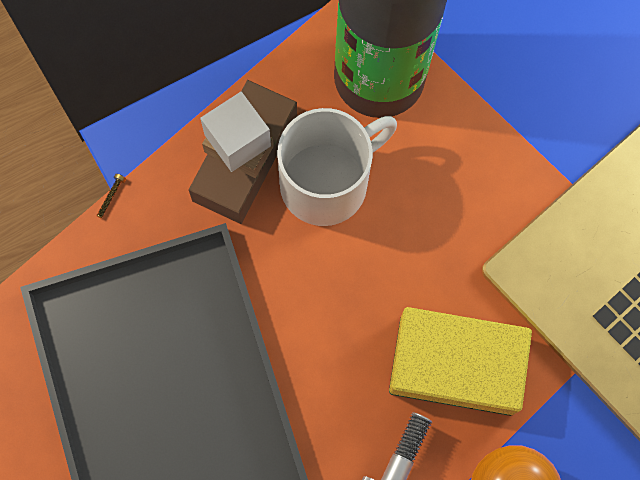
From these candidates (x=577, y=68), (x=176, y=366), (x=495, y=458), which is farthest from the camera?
(x=577, y=68)

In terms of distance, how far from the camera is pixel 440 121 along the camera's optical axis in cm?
103.6

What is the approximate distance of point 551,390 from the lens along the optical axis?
972 mm

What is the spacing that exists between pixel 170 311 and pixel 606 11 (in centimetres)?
51.2

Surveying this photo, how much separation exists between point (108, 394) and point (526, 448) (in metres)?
0.364

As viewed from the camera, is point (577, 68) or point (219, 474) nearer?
point (219, 474)

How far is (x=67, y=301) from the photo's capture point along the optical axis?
984 mm

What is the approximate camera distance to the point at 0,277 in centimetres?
163.8

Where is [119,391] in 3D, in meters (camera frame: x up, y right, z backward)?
(-0.134, -0.177, -0.964)

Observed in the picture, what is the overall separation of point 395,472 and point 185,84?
0.413 meters

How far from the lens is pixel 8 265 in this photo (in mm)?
1642

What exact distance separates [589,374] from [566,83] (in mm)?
282

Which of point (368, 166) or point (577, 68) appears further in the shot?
point (577, 68)

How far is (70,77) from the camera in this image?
4.883 ft

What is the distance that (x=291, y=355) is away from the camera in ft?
3.207

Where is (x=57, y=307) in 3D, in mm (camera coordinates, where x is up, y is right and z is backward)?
(-61, -236, -983)

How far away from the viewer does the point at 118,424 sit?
3.140 feet
